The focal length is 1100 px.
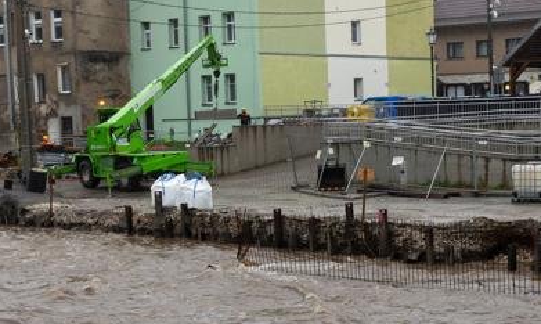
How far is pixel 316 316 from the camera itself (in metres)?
19.7

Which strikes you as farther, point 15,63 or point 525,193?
point 15,63

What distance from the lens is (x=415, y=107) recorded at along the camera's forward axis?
4184 cm

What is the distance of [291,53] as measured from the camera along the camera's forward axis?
174ft

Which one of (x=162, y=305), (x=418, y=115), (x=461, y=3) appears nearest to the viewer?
(x=162, y=305)

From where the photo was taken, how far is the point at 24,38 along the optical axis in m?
37.4

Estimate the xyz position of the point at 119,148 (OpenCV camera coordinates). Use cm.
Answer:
(-539, -46, 4022)

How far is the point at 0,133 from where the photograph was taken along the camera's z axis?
61005mm

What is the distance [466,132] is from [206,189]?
364 inches

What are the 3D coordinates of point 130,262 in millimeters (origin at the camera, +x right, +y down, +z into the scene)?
(-3440, 2491, 27496)

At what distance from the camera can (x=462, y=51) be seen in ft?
207

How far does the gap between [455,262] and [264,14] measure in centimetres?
2906

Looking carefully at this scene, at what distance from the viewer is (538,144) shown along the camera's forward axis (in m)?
34.4

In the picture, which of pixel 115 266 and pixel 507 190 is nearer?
pixel 115 266

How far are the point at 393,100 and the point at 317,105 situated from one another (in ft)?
17.7

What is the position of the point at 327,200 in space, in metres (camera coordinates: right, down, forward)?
(1.82, 1.22, 35.14)

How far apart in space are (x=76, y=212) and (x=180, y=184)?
4.44 meters

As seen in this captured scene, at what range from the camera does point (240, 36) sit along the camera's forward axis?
52.4m

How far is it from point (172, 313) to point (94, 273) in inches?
224

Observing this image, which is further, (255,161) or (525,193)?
(255,161)

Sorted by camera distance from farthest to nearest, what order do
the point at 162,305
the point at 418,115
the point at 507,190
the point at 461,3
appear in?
the point at 461,3, the point at 418,115, the point at 507,190, the point at 162,305

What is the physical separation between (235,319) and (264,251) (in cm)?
824

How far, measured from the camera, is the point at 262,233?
28574 millimetres
